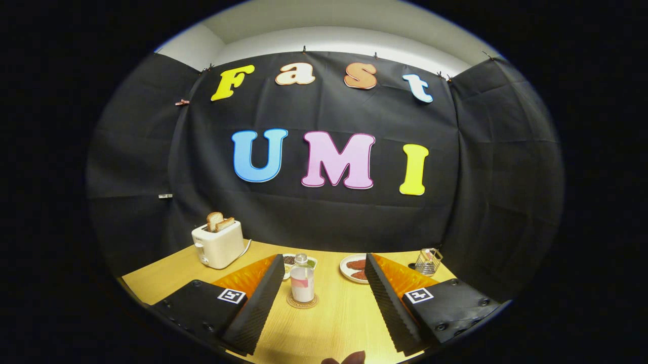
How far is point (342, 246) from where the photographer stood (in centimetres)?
76.6

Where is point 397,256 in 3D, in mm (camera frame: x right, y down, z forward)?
(302, 342, 626)

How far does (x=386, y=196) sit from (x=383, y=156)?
217 millimetres

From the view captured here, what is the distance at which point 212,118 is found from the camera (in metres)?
0.720

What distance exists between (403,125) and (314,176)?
532 mm

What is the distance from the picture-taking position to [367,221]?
2.472ft

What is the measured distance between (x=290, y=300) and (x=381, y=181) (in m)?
0.650

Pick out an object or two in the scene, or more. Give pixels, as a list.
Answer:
- clear bottle (302, 284)

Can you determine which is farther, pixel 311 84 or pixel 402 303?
pixel 311 84

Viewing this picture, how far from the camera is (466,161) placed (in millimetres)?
689

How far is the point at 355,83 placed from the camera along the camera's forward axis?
70.2cm

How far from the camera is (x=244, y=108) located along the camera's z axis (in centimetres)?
71.6

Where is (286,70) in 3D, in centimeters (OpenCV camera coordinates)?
(-24.5, -78.5, 69.3)

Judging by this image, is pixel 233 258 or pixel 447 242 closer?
pixel 233 258

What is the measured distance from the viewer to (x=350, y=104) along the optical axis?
71.1cm

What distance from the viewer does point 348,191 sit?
0.743m

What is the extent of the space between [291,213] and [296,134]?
0.424 metres

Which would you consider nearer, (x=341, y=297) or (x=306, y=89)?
(x=341, y=297)
